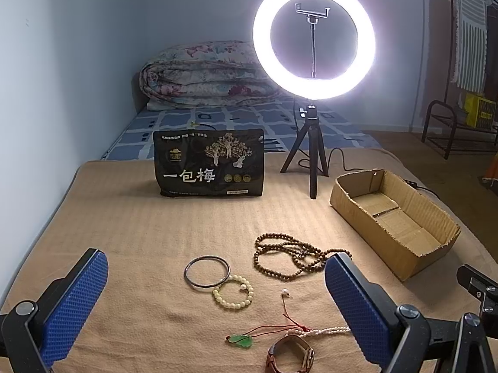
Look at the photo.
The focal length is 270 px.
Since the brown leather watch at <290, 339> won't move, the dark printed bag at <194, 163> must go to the right in the image to meet it.
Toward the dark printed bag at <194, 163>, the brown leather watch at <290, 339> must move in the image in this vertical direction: up.
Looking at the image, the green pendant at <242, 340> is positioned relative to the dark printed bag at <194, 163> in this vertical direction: down.
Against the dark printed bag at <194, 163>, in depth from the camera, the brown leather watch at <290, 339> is closer.
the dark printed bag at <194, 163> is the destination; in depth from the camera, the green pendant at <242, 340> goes farther
